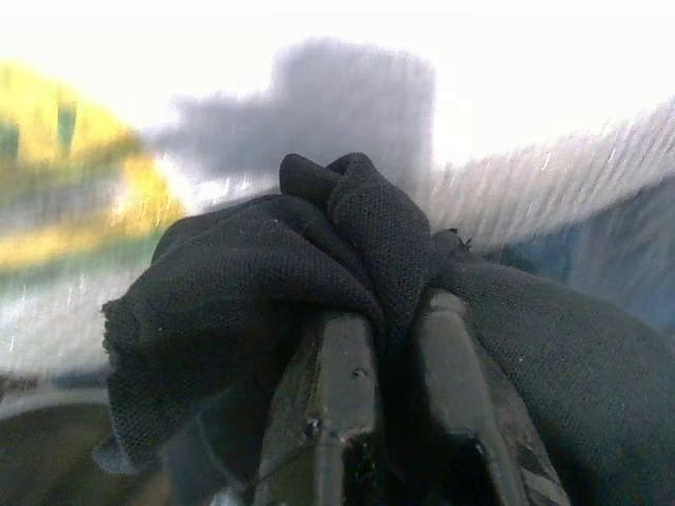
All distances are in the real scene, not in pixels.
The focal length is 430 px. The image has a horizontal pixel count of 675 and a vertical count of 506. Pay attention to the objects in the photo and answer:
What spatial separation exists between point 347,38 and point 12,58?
7.7 centimetres

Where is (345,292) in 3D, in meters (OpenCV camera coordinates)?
(0.001, 0.007, 0.075)

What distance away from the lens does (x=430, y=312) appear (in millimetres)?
74

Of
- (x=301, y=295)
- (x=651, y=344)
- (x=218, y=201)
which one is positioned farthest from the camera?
(x=218, y=201)

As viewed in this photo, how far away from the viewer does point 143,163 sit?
0.398 ft

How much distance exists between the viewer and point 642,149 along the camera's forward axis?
0.213 meters

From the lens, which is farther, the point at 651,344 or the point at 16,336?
the point at 16,336

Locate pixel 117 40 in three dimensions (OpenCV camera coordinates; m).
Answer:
(-0.050, -0.047, 0.095)

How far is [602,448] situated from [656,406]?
0.062ft

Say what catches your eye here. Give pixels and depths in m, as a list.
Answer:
- black garment (265, 286): 0.077 m

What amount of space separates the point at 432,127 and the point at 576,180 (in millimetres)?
105

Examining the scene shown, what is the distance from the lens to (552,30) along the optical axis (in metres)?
0.136

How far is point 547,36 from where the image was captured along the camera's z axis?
0.136 m

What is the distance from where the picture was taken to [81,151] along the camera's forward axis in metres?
0.112

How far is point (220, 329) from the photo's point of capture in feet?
0.259

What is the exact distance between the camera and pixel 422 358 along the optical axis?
0.214 ft

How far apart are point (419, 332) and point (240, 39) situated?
8.3 centimetres

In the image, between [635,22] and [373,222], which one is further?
[635,22]
